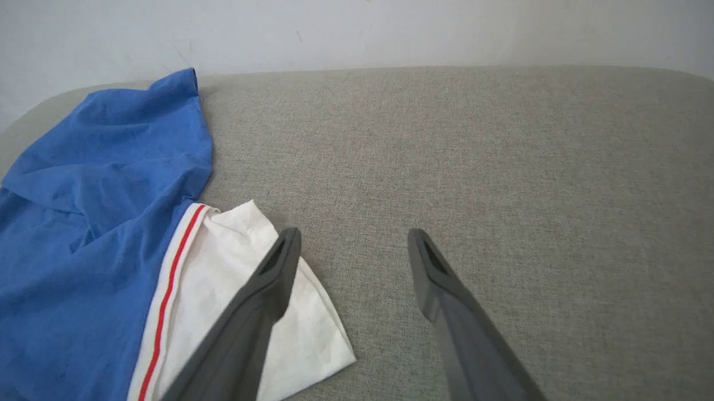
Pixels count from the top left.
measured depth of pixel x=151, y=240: 21.0 centimetres
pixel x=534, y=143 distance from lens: 23.6 centimetres
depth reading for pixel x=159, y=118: 31.5 centimetres
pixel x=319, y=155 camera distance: 25.4 centimetres
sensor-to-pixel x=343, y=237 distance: 20.0 centimetres
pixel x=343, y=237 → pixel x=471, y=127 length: 15.7 centimetres
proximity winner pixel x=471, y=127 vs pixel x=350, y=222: pixel x=350, y=222
